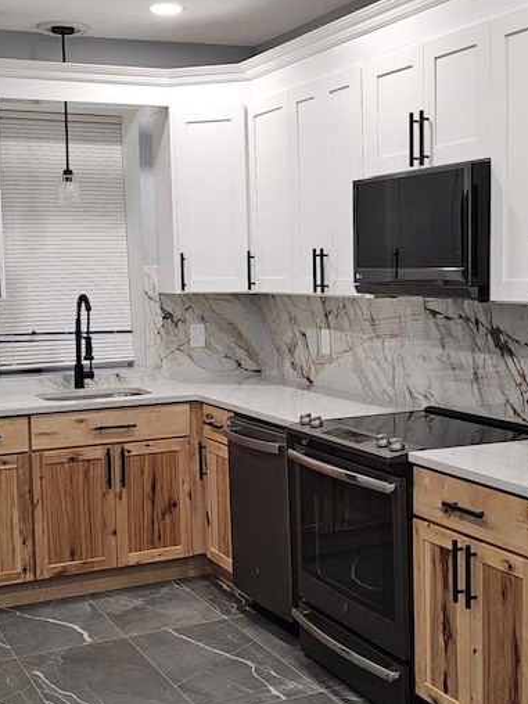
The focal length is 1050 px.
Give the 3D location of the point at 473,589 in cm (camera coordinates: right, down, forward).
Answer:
(59, 67, 295)

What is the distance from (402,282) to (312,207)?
89 cm

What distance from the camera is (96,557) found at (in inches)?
187

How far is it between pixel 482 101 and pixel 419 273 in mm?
589

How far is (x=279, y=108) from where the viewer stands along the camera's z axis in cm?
465

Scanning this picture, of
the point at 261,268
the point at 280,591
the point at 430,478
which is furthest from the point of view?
the point at 261,268

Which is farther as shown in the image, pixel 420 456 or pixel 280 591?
pixel 280 591

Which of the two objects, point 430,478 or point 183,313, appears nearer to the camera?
point 430,478

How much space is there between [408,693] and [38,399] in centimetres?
238

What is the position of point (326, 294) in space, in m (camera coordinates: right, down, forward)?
(0.26, -0.23, 4.31)

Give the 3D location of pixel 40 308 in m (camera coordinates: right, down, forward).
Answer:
(-1.12, -0.22, 5.31)

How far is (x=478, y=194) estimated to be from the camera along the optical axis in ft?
10.8

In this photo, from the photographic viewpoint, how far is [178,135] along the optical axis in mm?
5114

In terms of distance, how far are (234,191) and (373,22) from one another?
1.33 m

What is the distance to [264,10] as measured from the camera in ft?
15.8

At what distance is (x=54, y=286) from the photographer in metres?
5.34

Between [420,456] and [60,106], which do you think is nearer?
[420,456]

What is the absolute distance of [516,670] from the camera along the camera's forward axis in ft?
9.13

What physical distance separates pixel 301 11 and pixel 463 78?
1.68 meters

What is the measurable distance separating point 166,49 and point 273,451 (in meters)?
2.47

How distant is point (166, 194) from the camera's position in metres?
5.21

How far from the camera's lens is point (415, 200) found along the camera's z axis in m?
3.56

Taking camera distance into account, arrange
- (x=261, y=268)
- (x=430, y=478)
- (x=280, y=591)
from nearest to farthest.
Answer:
1. (x=430, y=478)
2. (x=280, y=591)
3. (x=261, y=268)
